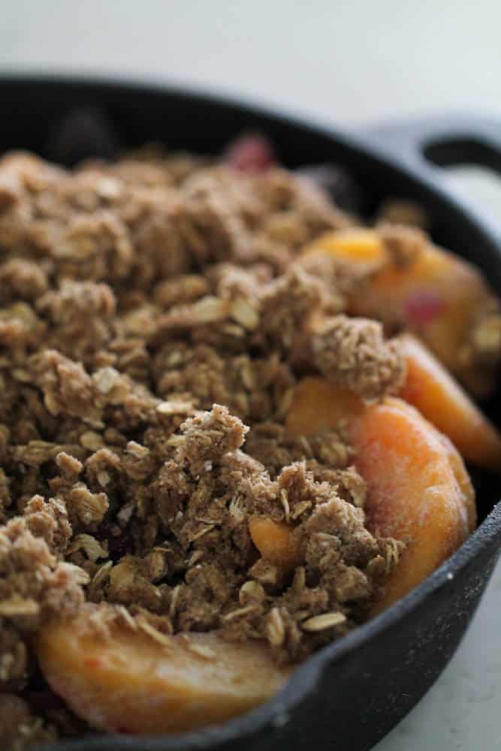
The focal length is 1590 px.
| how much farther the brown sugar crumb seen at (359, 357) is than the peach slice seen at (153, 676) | 7 cm |
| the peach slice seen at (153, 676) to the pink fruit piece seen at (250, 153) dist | 27 cm |
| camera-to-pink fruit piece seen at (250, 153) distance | 61 cm |
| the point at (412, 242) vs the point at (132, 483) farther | The point at (412, 242) |
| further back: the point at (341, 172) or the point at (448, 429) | The point at (341, 172) |
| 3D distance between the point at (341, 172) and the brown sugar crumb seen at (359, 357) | 15 cm |
